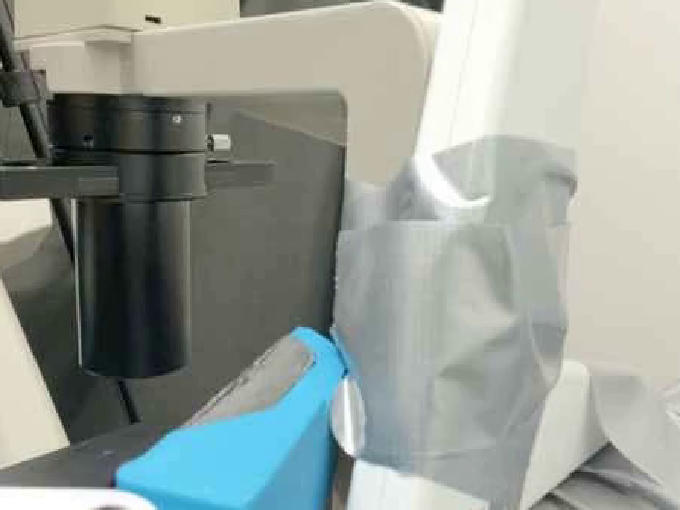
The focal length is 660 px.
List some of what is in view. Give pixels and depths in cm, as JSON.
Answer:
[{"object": "microscope", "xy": [268, 58], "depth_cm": 18.0}]

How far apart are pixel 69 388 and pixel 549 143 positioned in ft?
2.900

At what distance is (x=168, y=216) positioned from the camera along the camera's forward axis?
9.87 inches

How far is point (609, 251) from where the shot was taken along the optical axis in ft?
3.077

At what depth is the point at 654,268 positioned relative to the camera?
35.44 inches

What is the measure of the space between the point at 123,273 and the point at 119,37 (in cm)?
8.4

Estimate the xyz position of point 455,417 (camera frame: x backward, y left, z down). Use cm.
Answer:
(-13.2, -2.3, 3.3)

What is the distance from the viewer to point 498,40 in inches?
5.15

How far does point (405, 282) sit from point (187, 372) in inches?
34.81

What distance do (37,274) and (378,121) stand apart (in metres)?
0.812

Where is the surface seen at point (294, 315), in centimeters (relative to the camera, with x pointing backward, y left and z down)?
(-101.4, 7.0, 9.4)

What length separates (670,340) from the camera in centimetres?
88.6

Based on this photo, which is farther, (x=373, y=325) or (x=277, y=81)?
(x=277, y=81)

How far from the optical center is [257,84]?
0.183 meters

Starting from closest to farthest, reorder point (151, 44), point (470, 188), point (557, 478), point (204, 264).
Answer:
1. point (470, 188)
2. point (557, 478)
3. point (151, 44)
4. point (204, 264)

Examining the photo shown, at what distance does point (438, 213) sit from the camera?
0.133 m

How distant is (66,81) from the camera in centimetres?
23.6
